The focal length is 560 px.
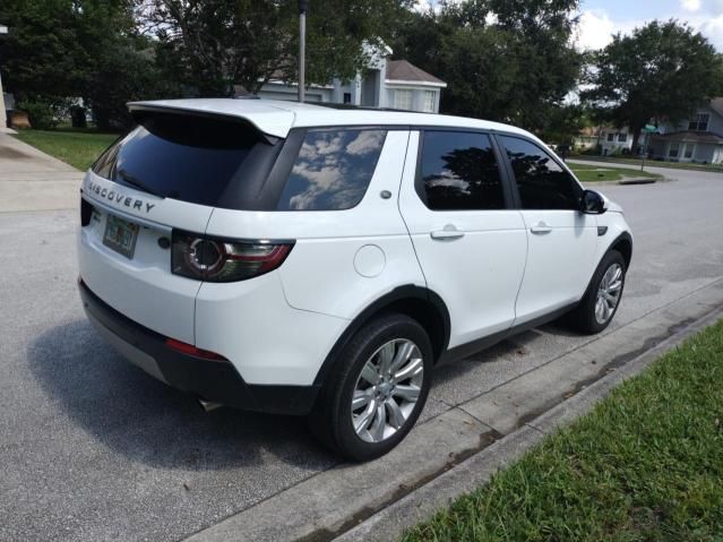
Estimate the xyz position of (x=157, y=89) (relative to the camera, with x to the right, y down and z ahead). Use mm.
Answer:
(-10727, -9534, 29636)

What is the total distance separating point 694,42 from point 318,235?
66.1m

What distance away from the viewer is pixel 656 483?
2690 millimetres

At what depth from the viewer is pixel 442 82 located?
125 feet

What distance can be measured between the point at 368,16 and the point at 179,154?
21.7 meters

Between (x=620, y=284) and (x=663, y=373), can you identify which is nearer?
(x=663, y=373)

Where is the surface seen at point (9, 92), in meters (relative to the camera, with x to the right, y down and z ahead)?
(-19.05, -9.68, 30.47)

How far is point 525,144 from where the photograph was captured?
152 inches

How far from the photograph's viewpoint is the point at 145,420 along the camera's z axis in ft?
10.3

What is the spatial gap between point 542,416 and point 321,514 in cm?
155

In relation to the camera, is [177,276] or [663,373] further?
[663,373]

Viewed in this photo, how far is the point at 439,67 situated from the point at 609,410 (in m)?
42.3

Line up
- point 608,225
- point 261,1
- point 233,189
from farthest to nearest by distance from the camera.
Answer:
point 261,1, point 608,225, point 233,189

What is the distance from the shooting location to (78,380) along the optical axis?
3.54 metres

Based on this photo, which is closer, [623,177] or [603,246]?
[603,246]

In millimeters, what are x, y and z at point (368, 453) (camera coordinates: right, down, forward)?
(35, 932, 2877)

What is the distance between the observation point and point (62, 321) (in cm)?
442

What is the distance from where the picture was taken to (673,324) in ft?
17.9

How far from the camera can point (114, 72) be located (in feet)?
99.2

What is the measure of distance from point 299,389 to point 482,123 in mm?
2082

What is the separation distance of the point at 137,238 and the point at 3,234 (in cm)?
551

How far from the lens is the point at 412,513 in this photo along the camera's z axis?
2484 mm

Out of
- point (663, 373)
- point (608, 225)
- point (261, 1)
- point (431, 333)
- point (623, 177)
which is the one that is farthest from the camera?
point (623, 177)
